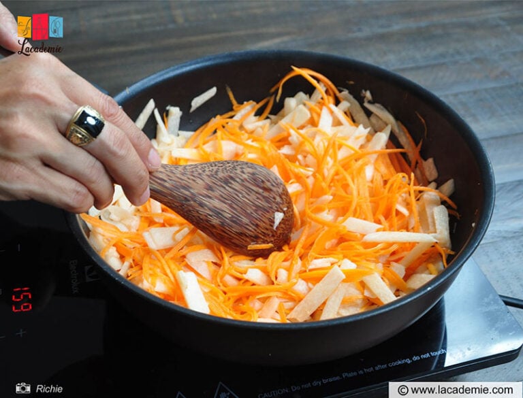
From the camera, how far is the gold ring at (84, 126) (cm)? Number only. 46.5
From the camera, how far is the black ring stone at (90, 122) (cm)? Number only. 46.6
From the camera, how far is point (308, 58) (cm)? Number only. 64.1
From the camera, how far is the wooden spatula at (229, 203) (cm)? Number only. 55.7
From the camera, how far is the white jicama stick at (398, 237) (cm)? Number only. 55.2
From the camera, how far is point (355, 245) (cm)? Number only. 56.2
